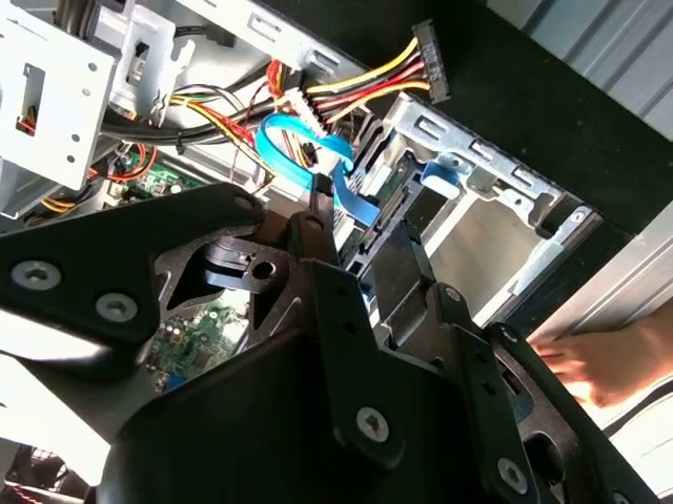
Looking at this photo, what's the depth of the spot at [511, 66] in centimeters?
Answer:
14.1 centimetres, roughly.
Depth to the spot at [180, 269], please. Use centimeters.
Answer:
Estimated at 9.0 centimetres.
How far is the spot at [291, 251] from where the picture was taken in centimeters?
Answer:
11.0 centimetres or so.
